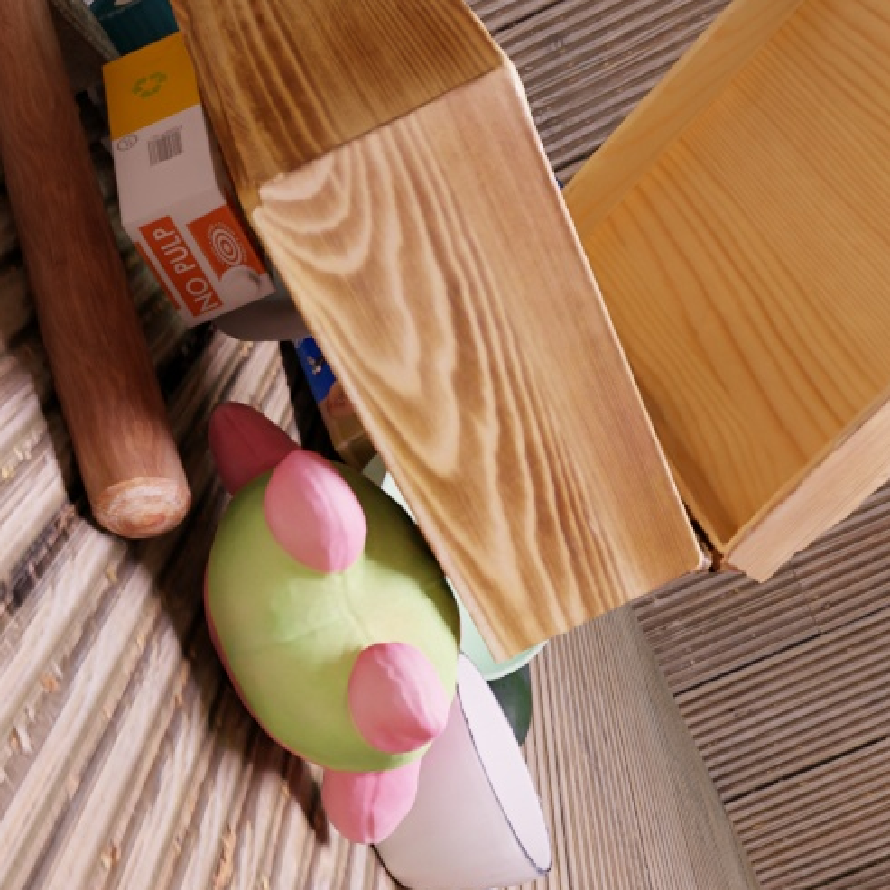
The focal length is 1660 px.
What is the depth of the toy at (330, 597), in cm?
68.7
